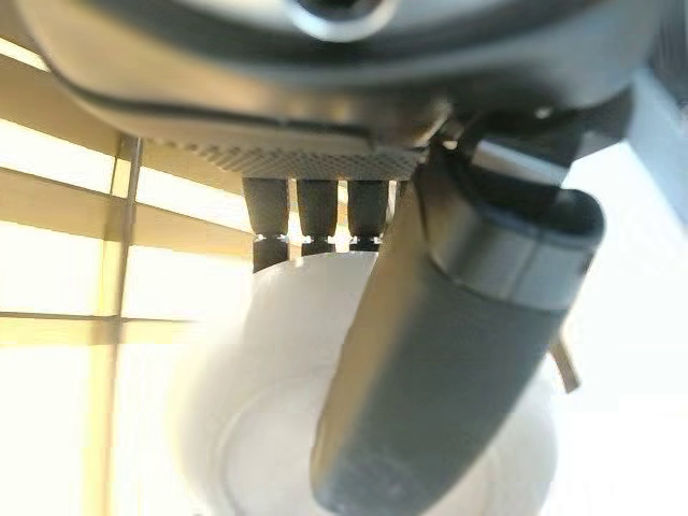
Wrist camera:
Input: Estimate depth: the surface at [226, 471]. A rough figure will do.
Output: 4 in
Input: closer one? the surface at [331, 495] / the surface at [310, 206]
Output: the surface at [331, 495]
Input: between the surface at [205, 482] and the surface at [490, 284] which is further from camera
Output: the surface at [205, 482]
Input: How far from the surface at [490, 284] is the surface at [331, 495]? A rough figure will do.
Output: 3 in
